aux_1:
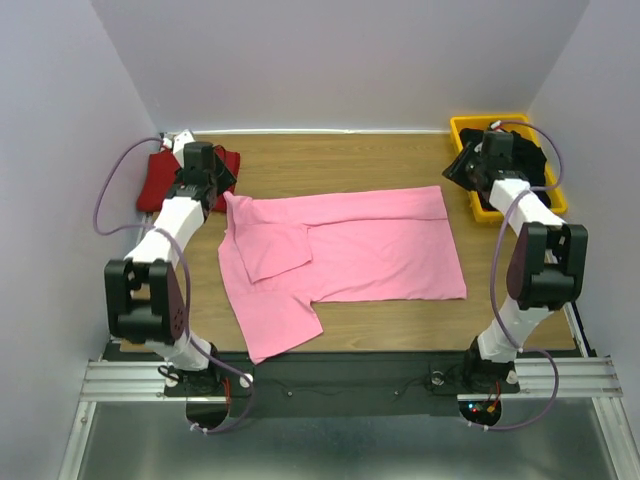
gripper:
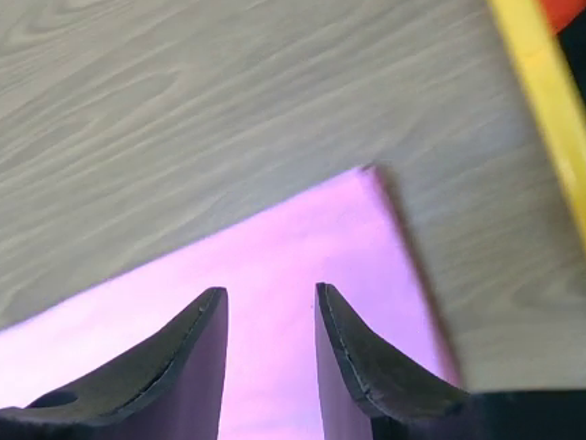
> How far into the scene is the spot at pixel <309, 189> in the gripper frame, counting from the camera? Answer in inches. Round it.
Around 10 inches
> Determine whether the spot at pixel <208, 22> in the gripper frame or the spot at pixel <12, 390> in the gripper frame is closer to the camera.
The spot at pixel <208, 22> in the gripper frame
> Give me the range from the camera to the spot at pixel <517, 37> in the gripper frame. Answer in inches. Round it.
Around 7 inches
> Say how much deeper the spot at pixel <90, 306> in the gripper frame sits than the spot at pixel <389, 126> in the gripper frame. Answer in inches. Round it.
Around 3 inches
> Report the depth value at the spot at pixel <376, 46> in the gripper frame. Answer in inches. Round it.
Around 10 inches
